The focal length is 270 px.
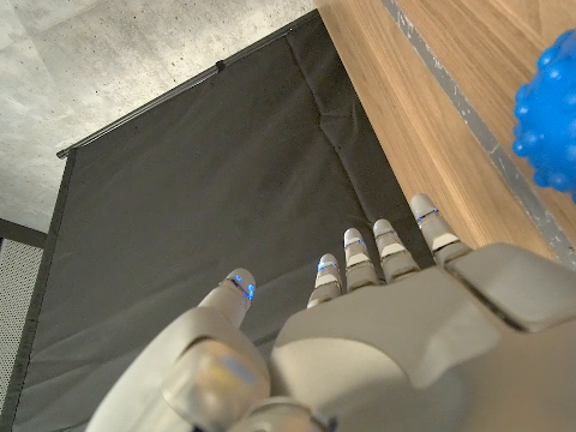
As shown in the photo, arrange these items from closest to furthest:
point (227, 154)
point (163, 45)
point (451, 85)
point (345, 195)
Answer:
point (451, 85) < point (345, 195) < point (227, 154) < point (163, 45)

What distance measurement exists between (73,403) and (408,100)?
2.372 ft

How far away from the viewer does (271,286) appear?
0.482 meters

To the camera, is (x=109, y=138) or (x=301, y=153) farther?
(x=109, y=138)

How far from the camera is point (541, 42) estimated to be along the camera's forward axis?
12.6cm

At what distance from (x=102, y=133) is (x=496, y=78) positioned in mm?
1055

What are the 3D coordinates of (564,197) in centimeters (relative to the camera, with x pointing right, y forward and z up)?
(16.0, 13.6, 1.0)

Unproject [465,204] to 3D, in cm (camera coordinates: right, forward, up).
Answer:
(18.0, 25.1, 1.1)

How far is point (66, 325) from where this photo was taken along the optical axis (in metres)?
0.618

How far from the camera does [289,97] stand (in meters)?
0.687

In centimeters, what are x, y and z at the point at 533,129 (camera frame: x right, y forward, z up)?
(7.9, 7.8, 2.6)

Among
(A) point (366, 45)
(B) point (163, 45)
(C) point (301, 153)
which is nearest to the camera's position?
(A) point (366, 45)

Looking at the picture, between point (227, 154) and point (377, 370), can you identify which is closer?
point (377, 370)

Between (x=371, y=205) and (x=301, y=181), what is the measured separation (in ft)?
0.510

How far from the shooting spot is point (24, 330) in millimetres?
659

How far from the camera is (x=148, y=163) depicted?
77.2 cm

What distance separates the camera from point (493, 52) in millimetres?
159

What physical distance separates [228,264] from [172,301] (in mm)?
127

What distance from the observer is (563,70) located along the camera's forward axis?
0.214ft

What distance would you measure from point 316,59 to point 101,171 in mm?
672

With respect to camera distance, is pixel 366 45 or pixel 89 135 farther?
pixel 89 135

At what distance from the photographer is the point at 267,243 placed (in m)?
0.525

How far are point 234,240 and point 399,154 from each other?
1.136ft
